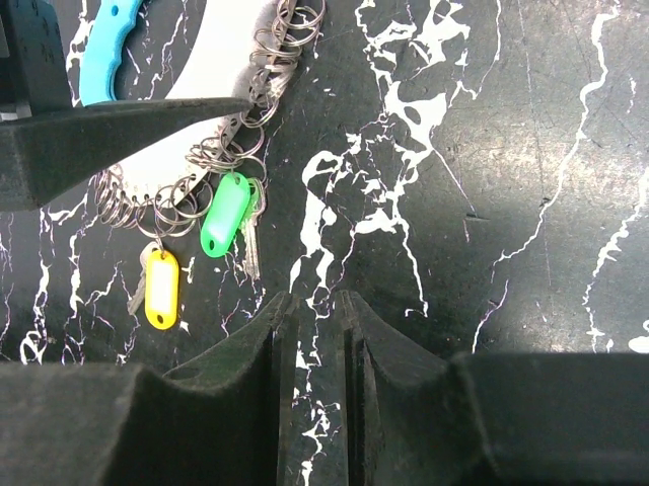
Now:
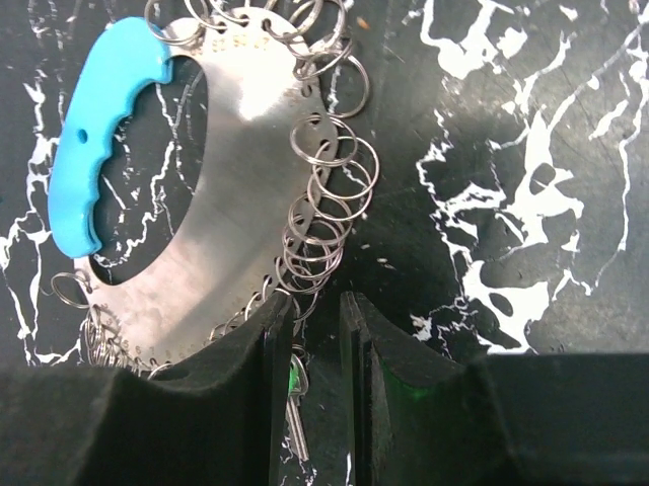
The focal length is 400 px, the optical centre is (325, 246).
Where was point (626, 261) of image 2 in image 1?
[499, 69]
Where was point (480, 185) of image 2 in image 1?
[399, 22]
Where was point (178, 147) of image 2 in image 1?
[186, 17]
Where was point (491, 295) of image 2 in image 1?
[405, 108]
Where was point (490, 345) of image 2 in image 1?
[404, 151]
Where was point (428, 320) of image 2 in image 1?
[359, 136]
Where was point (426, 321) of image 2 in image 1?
[357, 137]
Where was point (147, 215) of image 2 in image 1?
[156, 75]
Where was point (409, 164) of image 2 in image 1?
[349, 11]
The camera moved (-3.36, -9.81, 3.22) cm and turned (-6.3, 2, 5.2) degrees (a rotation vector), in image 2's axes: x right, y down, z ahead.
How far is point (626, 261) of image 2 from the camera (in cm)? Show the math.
Same point in image 1: (499, 69)
Lens distortion: small
Corrected for the turn = (499, 69) rotated by (6.3, -2, -5.2) degrees = (473, 1)
Parallax in y = 1 - 261 = -260 px
Pixels from centre = 1 - 246 = -245 px
Depth = (focal length · move down - pixels from centre · move ahead) / parallax = (400 · (-9.81) - (-245) · 3.22) / (-260) = (-3924 - (-788.9)) / (-260) = -3135.1 / (-260) = 12.1 cm
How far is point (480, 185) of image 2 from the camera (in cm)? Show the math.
Same point in image 1: (399, 22)
Lens distortion: small
Corrected for the turn = (399, 22) rotated by (6.3, -2, -5.2) degrees = (365, -44)
Parallax in y = -44 - 185 = -229 px
Pixels from centre = -44 - 246 = -290 px
Depth = (focal length · move down - pixels from centre · move ahead) / parallax = (400 · (-9.81) - (-290) · 3.22) / (-229) = (-3924 - (-933.8)) / (-229) = -2990.2 / (-229) = 13.1 cm
